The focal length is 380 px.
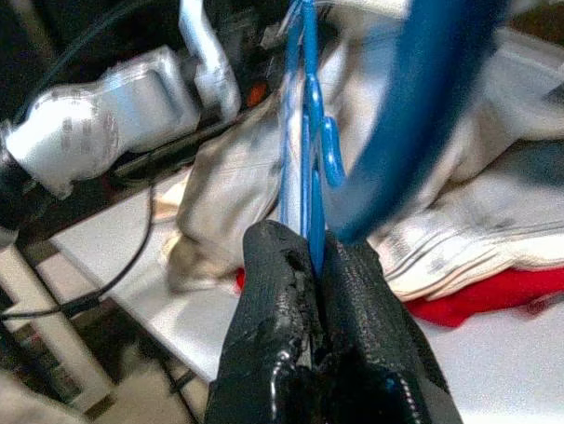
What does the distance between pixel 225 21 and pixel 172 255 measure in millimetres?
254

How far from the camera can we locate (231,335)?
6.3cm

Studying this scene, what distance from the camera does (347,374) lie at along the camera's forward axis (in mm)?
58

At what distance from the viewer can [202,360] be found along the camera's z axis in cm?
32.2

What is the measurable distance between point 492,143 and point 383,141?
1.005 ft

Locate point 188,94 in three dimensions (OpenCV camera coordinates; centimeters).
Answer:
(-6.8, -8.6, 27.3)

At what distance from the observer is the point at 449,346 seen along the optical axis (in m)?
0.26

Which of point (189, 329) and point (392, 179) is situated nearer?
point (392, 179)

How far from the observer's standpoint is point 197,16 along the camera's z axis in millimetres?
257

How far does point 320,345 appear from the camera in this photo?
0.06m

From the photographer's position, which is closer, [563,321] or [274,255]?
[274,255]

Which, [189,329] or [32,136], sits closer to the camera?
[32,136]

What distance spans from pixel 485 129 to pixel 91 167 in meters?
0.31

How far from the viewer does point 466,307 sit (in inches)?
10.72

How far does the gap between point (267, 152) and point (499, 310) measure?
0.714 ft

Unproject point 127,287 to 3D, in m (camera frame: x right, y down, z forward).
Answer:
(-0.191, 0.093, 0.461)

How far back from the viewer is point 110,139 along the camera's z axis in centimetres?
26.7

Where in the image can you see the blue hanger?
[303,130]
